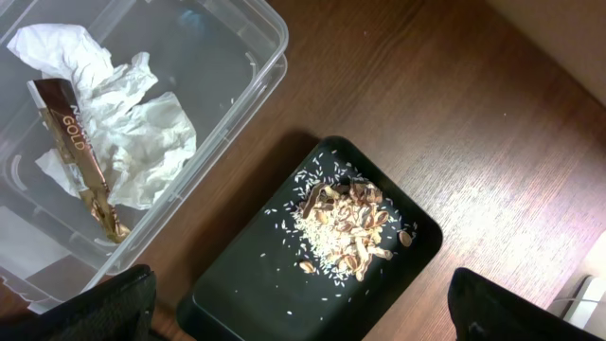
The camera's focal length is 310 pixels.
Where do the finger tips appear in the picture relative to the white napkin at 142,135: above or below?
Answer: Below
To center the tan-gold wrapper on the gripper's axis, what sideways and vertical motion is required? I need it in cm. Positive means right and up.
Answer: (-22.6, +1.8)
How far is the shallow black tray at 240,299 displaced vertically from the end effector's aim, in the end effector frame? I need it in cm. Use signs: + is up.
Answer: -22.4
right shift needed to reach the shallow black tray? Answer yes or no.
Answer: No
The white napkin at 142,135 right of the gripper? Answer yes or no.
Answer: No
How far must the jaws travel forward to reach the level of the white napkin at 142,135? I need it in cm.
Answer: 23.7
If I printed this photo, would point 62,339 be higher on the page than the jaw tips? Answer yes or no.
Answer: No
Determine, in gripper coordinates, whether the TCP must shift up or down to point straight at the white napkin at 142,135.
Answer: down
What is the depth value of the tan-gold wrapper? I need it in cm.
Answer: 27.7
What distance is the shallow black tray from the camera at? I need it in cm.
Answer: 36.8
